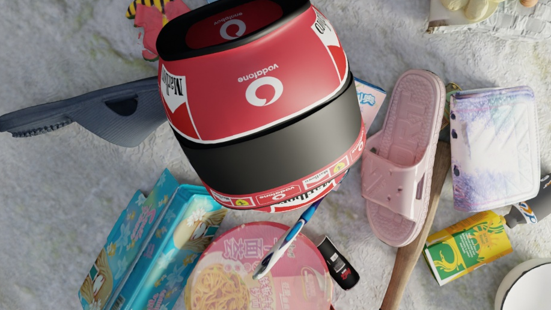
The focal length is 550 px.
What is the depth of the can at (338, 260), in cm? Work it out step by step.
Endpoints: (316, 239), (354, 286)
Actual span ≈ 8.5 cm
Span in the image = √((354 - 316)² + (286 - 239)²) = 60 px
Distance = focal length × actual span / span in the image = 550 × 8.5 / 60 = 77.9 cm
